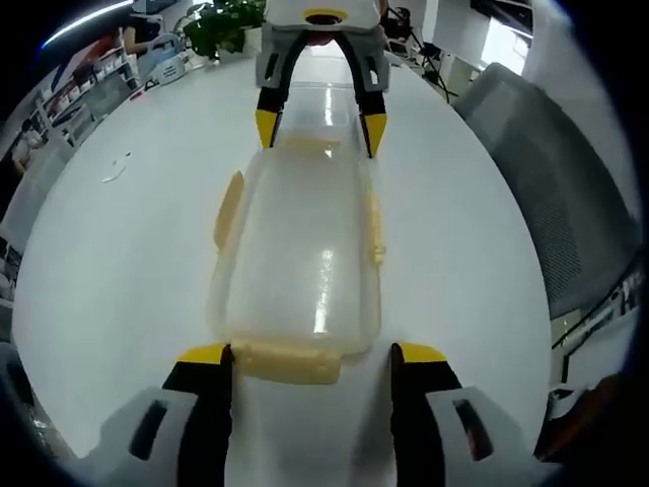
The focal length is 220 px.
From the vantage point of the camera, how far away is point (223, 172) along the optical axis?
7.44 inches

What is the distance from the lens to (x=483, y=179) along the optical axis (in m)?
0.201

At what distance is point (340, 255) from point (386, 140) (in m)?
0.159

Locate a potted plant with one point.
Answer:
[218,20]

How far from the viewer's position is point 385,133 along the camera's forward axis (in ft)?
0.742

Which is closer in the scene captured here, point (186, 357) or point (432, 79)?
point (186, 357)

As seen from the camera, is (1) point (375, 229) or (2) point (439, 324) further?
(1) point (375, 229)

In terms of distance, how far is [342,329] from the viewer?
0.413 ft

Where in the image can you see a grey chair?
(547, 193)

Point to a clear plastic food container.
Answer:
(293, 254)

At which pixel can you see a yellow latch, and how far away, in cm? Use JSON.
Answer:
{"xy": [290, 360], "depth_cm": 10.4}

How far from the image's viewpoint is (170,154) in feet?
0.693

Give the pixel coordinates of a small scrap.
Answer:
(114, 171)

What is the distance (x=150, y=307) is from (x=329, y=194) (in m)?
0.175

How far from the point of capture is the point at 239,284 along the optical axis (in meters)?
0.137

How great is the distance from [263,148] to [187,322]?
17.7 centimetres

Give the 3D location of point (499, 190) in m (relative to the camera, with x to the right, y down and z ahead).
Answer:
(0.228, -0.070, 0.195)

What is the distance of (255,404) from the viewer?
10.1cm

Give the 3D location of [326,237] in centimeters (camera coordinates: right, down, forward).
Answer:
(0.4, -0.6, 15.6)

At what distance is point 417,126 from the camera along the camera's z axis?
0.243 metres

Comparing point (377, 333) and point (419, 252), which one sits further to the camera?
point (419, 252)

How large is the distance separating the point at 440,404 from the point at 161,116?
0.537m

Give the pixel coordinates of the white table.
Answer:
[132, 254]
